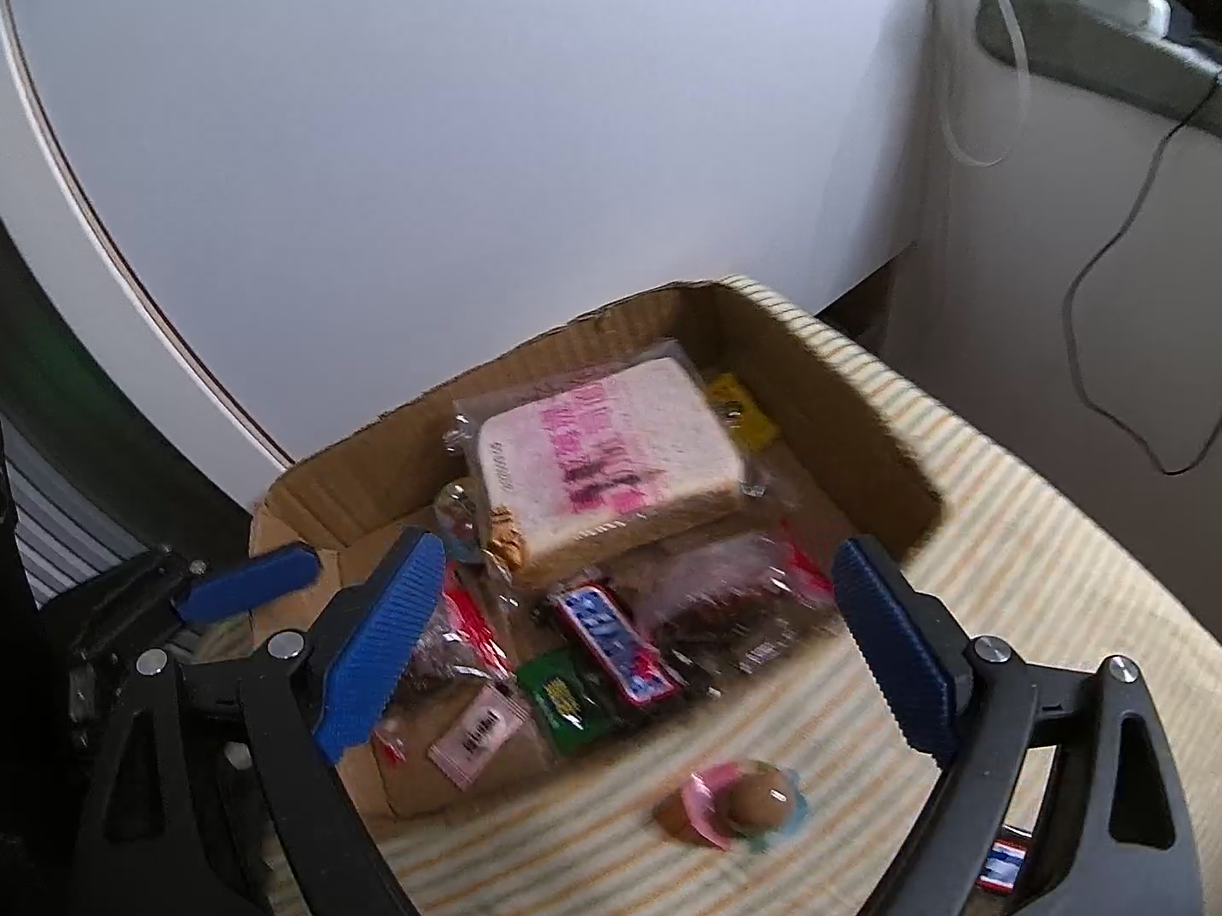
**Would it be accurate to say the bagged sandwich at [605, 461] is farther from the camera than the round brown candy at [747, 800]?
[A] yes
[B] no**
A

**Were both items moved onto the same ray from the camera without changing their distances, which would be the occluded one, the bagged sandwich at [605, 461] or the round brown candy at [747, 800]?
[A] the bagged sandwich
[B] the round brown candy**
A

